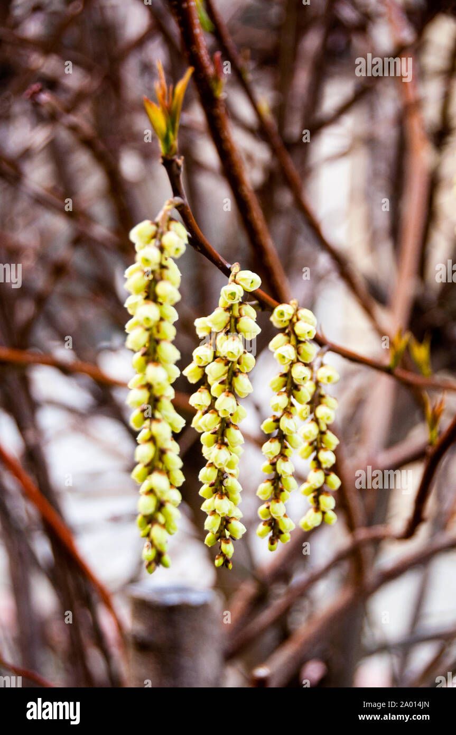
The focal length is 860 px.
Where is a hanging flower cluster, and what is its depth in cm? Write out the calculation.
Pixel: (154, 378)
Edge pixels: (154, 569), (166, 204)
Apparent span = sqrt((166 - 154)**2 + (569 - 204)**2) = 365 px
True span ~ 8.6 cm
Depth = focal length * true span / apparent span = 860 * 8.6 / 365 = 20.3 cm
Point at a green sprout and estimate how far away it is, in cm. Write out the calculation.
Pixel: (167, 110)
Edge pixels: (161, 62), (164, 155)
Apparent span = sqrt((164 - 161)**2 + (155 - 62)**2) = 93 px
True span ~ 2.3 cm
Depth = focal length * true span / apparent span = 860 * 2.3 / 93 = 21.3 cm
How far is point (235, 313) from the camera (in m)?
0.213
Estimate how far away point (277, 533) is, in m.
0.225
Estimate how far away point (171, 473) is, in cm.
20.9
